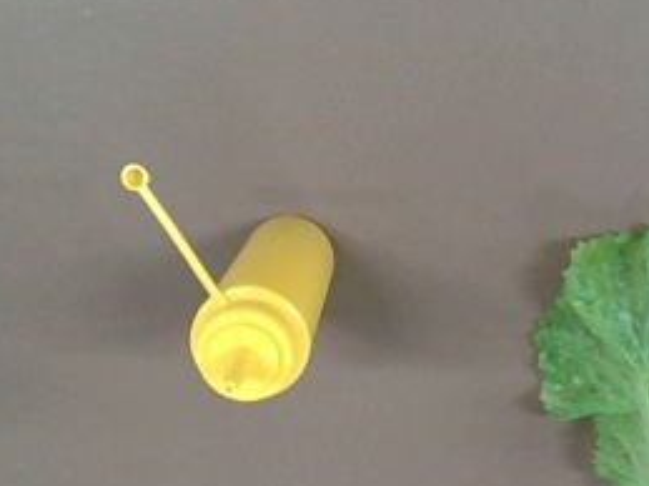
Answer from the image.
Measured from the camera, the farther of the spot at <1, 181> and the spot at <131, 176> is the spot at <1, 181>.
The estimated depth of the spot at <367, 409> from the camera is 53.6cm.
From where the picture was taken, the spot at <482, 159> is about 50.0cm away.
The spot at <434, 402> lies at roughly 53.1cm from the camera.
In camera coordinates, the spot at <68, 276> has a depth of 53.2cm.
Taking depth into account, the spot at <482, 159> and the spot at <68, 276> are 22.9cm apart.
